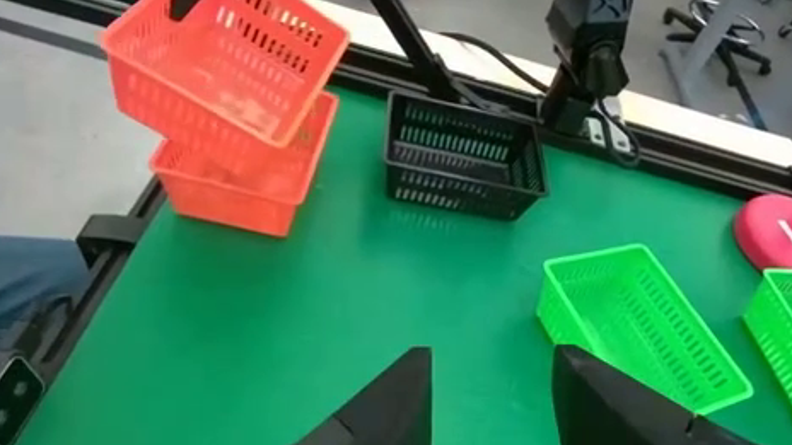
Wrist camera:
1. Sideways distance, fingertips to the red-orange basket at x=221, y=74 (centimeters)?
17.4 cm to the left.
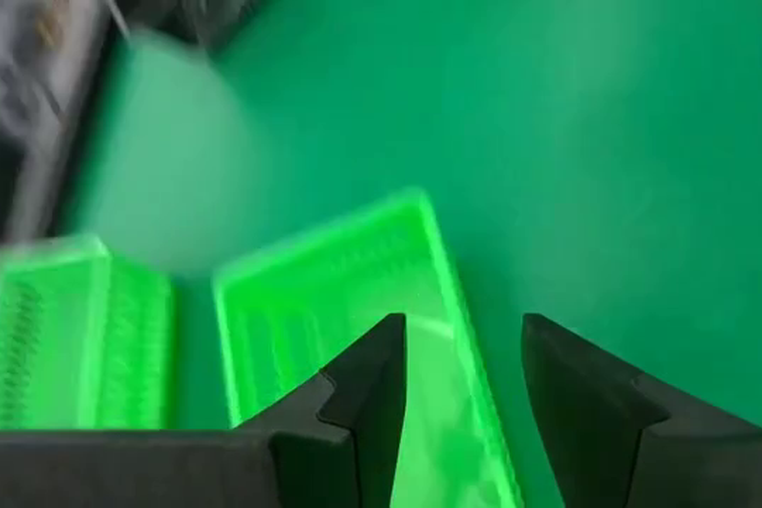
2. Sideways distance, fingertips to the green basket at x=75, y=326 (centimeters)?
25.4 cm to the left.
